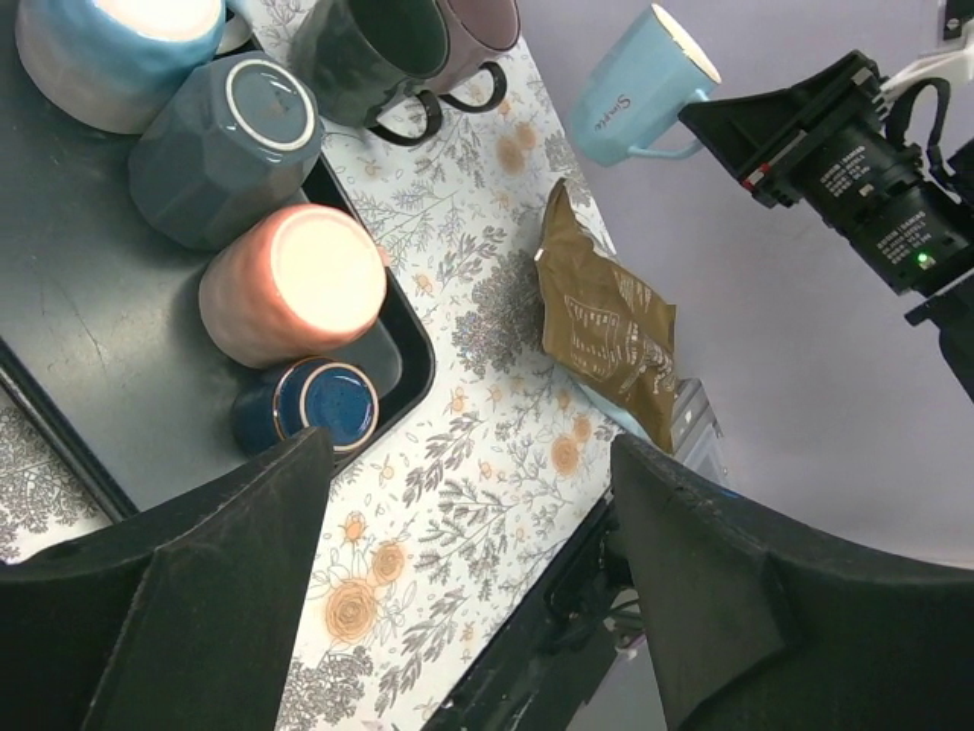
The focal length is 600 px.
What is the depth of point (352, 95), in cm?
42.8
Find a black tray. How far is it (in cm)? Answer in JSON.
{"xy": [110, 358], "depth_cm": 33.2}
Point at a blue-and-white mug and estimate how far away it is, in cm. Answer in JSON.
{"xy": [658, 69], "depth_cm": 44.0}
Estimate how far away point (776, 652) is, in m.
0.067
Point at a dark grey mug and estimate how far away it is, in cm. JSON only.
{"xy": [367, 54], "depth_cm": 39.1}
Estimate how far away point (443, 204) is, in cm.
52.7
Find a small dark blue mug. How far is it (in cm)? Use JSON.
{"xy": [312, 392], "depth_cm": 32.6}
